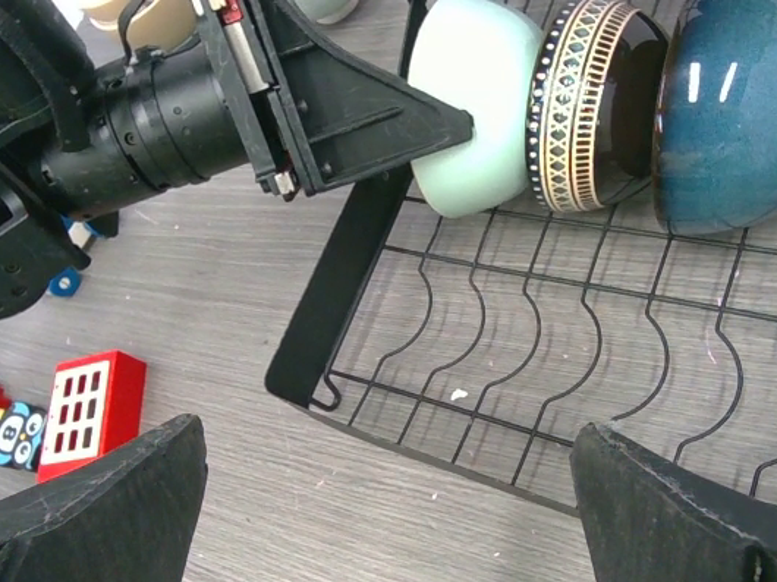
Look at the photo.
So is the dish rack @ (x=513, y=323) left of the fingers, or right of them?
right

In this image, is the blue bowl @ (x=763, y=76) less than 6 in from the tips of the fingers? Yes or no?
no

For this image, determine the depth of the dish rack @ (x=513, y=323). In inches, please. Just the number.
15.3

